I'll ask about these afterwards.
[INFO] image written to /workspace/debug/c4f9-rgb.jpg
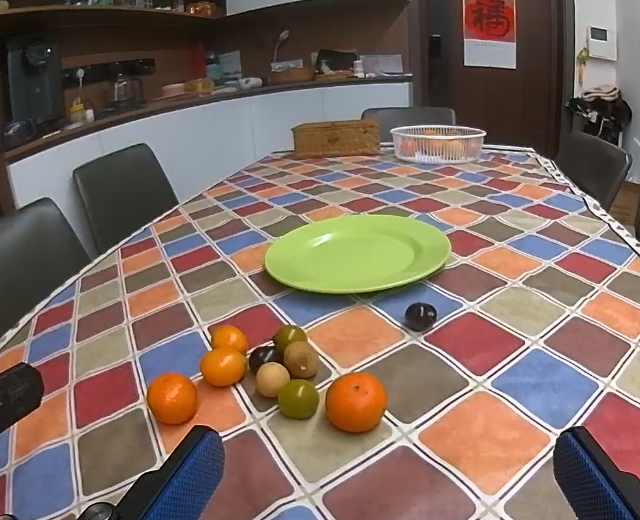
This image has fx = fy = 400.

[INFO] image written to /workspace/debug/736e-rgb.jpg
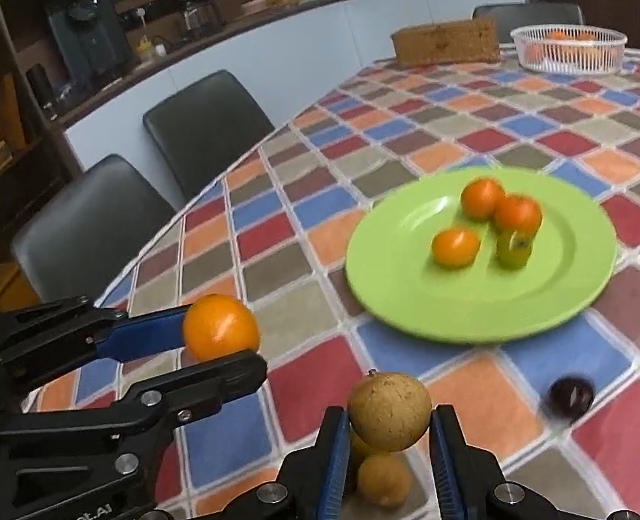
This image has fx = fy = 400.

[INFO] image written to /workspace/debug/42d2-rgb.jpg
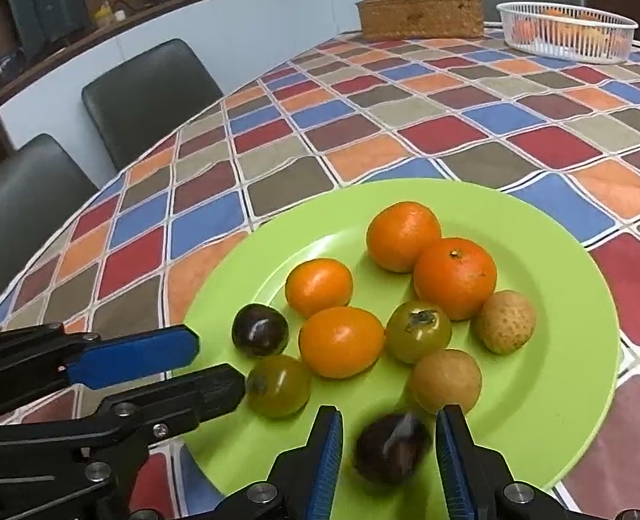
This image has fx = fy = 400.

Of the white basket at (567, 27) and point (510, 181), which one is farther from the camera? the white basket at (567, 27)
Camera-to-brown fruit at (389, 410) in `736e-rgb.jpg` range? 4.3 inches
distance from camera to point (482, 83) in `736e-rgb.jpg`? 26.5 inches
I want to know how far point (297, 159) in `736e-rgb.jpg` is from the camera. 24.4 inches
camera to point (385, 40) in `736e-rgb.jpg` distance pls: 72.9 inches
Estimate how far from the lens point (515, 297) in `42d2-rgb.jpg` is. 6.3 inches
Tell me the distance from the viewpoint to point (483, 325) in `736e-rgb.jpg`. 9.3 inches
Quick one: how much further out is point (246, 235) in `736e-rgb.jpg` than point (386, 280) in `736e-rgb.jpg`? 6.7 inches
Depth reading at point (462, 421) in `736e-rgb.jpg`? 8.2 inches
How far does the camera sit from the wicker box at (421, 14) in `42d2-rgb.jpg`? 27.3 inches
